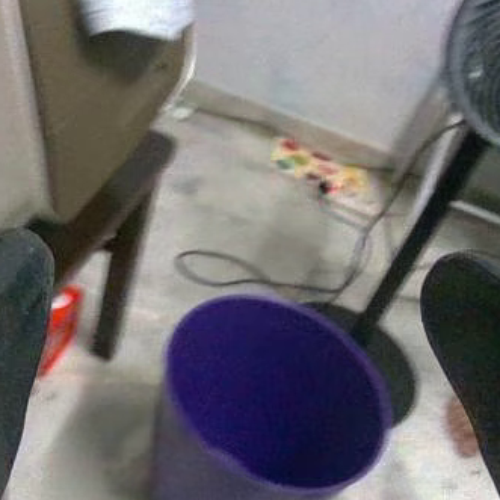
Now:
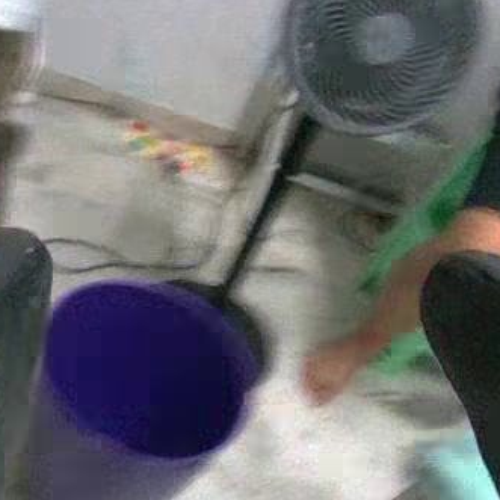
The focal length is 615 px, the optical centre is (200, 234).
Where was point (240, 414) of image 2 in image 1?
[377, 452]
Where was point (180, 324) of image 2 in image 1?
[315, 348]
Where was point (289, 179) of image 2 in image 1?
[448, 205]
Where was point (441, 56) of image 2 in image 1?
out of view
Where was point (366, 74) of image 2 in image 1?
out of view
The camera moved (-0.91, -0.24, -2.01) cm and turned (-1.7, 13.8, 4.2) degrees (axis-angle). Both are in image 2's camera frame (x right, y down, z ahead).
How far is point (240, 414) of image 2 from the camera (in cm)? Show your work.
Same point in image 1: (377, 452)
Lens distortion: small
Without the rotation = (377, 452) rotated by (1.7, -13.8, -4.2) degrees = (237, 416)
Shift in x = 237 − 240 = -3 px, too small to triangulate
Depth by eye ≈ 77.6 cm
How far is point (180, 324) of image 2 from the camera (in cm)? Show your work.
Same point in image 1: (315, 348)
Lens distortion: small
Without the rotation = (315, 348) rotated by (1.7, -13.8, -4.2) degrees = (173, 324)
Shift in x = 173 − 180 = -7 px, too small to triangulate
Depth by eye ≈ 88.4 cm
